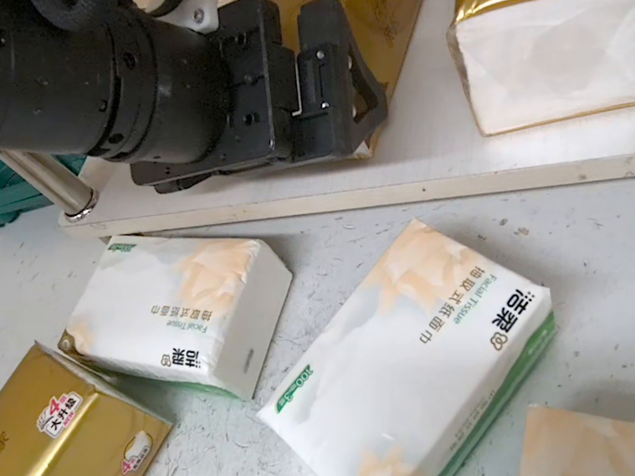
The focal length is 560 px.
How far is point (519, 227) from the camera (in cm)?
35.7
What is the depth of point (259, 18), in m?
0.244
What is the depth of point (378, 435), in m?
0.268
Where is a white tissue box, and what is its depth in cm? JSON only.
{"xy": [400, 387], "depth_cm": 27.5}
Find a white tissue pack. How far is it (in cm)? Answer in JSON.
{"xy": [176, 310], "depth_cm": 35.6}
